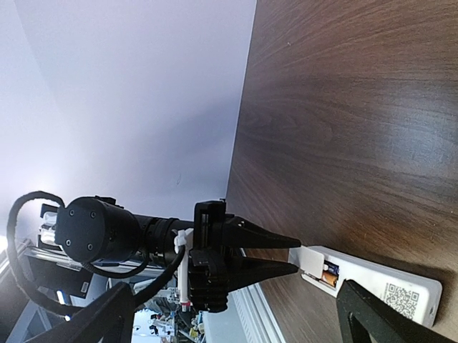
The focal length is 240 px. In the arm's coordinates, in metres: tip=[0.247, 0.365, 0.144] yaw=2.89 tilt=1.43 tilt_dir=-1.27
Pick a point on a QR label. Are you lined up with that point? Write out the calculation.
QR label: pixel (401, 299)
Spot straight below the gripper: (405, 278)
Gap right in the picture ≈ -0.005 m
Gap up in the picture ≈ -0.013 m
Picture right, in the arm's axes = (cos(yaw), sin(yaw)) = (cos(2.89), sin(2.89)) = (-0.969, 0.249)
Picture up, in the arm's axes = (-sin(yaw), cos(yaw)) = (-0.249, -0.969)
Move = gap right × picture right + gap up × picture up = -0.005 × (-0.969, 0.249) + (-0.013) × (-0.249, -0.969) = (0.008, 0.011) m
Target = tip + move = (0.247, 0.365) + (0.008, 0.011) = (0.255, 0.376) m
Distance to move = √(0.008² + 0.011²) = 0.014 m
Lined up (within 0.02 m)? 0.014 < 0.02, so yes
